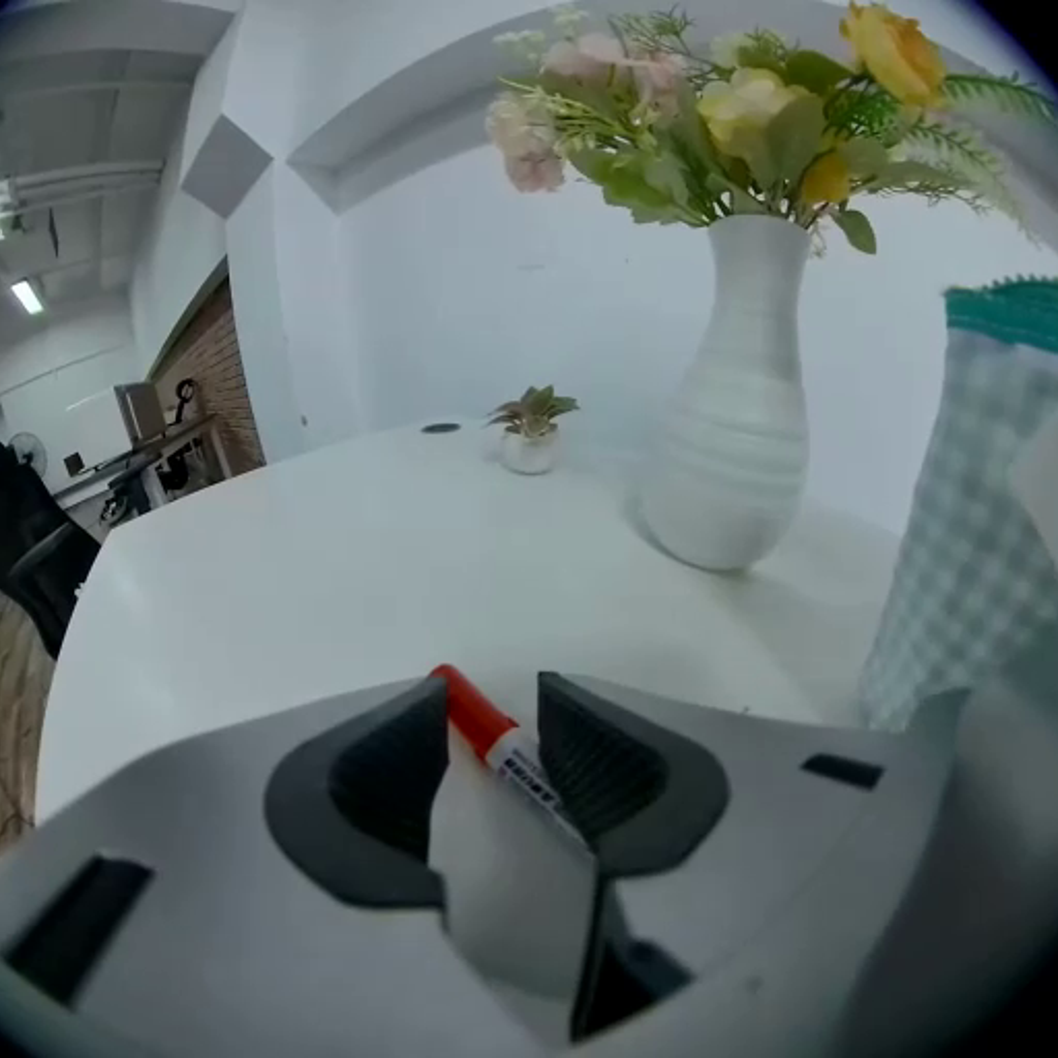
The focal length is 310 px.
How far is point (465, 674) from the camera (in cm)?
12.8
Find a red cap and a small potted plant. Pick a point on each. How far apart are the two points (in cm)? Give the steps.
Red cap: pixel (480, 722), depth ≈ 10.7 cm
Small potted plant: pixel (530, 439), depth ≈ 29.0 cm
Gap across the image ≈ 16.4 cm
Depth gap = 29.0 − 10.7 = 18.3 cm
Total distance = √(gap across the image² + depth gap²) = √(16.4² + 18.3²) = 24.6 cm
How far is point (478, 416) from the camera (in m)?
0.684
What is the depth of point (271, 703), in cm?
11.0
